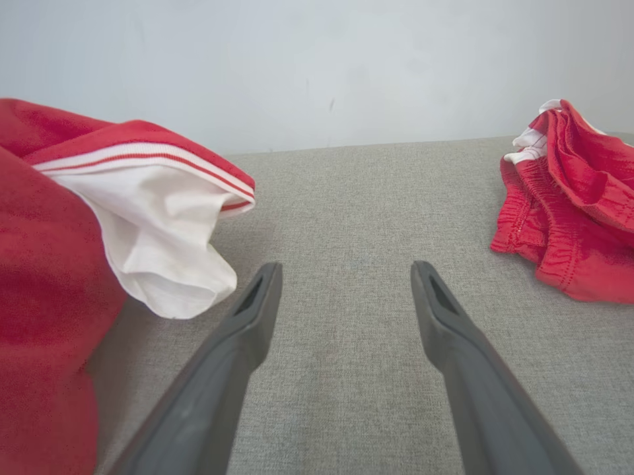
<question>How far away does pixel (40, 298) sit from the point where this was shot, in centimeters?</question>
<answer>14.3</answer>
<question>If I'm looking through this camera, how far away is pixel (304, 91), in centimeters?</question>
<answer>48.9</answer>
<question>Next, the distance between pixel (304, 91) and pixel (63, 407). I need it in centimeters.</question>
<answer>45.8</answer>
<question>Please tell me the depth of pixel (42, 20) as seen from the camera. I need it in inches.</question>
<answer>19.0</answer>
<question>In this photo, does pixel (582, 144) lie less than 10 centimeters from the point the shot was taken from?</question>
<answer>No</answer>
